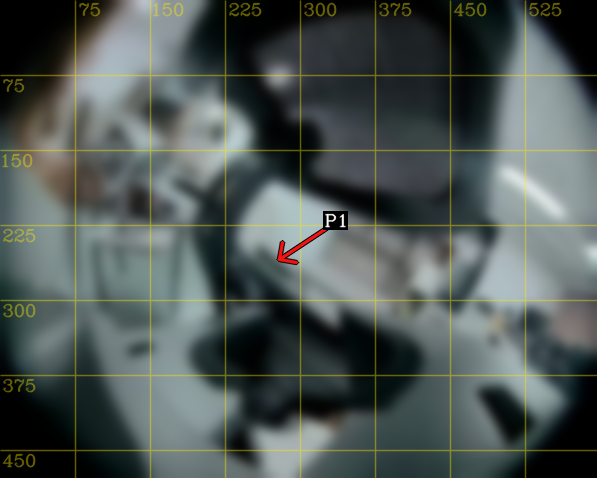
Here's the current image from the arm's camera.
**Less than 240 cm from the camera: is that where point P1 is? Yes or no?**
yes

